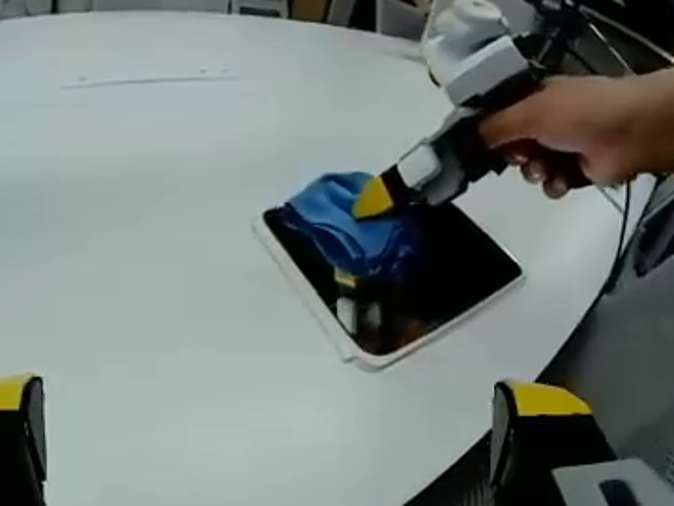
Input: Depth estimate for point (371, 87), please.
Output: ~76.9 centimeters
Input: Report the depth value at point (570, 109).
Output: ~22.1 centimeters
Input: Please tell me whether point (139, 403) or point (403, 295) is farther from the camera.
Output: point (403, 295)
Input: Could you check if point (380, 68) is closer to the camera than 70 centimeters? (Y/N)
Output: N
Input: Point (208, 265) closer than point (246, 30)? (Y/N)
Output: Y
Input: Could you tell me how far apart point (380, 68) and point (139, 403) really are?
Output: ~95.3 centimeters
